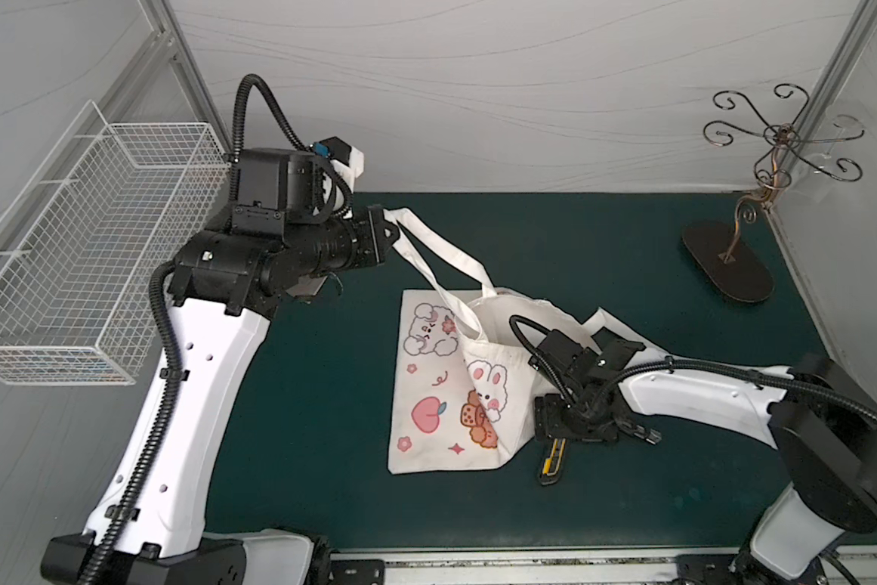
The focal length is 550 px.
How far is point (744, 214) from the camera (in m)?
1.025
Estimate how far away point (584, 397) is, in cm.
65.0
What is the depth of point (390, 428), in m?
0.895
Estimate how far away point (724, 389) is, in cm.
53.3
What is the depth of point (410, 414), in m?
0.900
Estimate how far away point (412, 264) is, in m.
0.724
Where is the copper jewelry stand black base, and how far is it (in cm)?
(710, 246), 111.1 cm
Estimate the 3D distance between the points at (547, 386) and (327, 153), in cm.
40.4
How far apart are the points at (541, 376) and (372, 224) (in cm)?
31.0
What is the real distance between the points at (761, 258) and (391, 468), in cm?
80.7
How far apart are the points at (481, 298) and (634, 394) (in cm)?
30.1
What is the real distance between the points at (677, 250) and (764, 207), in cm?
26.0
